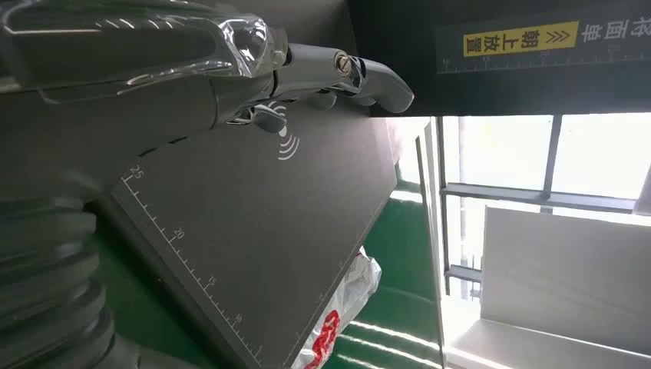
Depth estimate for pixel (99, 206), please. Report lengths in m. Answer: About 0.181 m.
